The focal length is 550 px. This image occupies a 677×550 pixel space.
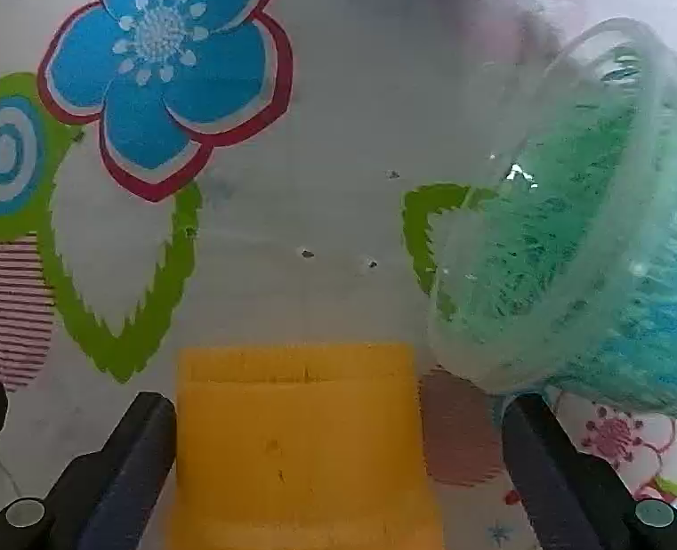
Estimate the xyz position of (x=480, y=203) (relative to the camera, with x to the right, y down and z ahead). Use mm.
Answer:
(36, -18, 136)

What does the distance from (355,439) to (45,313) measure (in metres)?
0.112

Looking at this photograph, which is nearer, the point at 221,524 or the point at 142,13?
the point at 221,524

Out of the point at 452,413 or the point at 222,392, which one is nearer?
the point at 222,392

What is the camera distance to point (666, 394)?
0.281 feet

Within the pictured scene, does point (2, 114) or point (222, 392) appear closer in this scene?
point (222, 392)

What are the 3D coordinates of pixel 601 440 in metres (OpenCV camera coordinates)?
(0.074, 0.047, 0.137)

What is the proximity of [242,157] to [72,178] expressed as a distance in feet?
0.183

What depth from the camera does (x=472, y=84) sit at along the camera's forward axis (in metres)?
0.138

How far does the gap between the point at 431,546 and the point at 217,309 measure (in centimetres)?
8.4

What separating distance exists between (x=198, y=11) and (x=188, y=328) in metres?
0.093

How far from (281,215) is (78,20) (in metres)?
0.097

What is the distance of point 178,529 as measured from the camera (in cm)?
10.3

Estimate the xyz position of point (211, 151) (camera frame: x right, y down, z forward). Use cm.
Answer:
(-3.5, -3.4, 14.7)

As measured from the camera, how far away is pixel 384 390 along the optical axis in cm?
10.5

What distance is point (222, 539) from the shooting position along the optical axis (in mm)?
95

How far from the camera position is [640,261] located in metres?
0.070

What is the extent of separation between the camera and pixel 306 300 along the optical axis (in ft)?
0.477

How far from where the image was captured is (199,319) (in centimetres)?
14.9

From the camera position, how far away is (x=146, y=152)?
0.489ft

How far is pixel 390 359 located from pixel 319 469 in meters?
0.025
